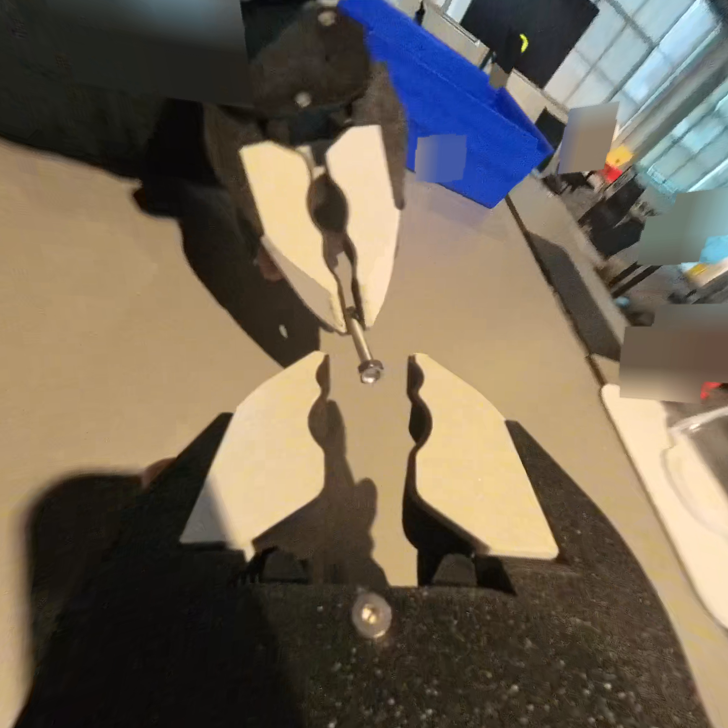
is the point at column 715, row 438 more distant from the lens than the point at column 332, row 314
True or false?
True
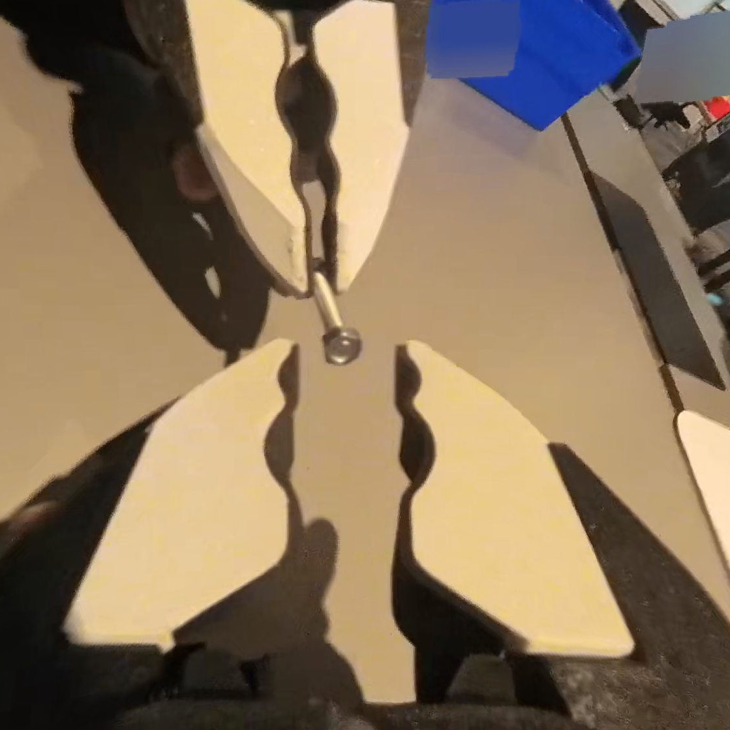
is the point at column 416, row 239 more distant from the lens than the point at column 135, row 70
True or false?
True
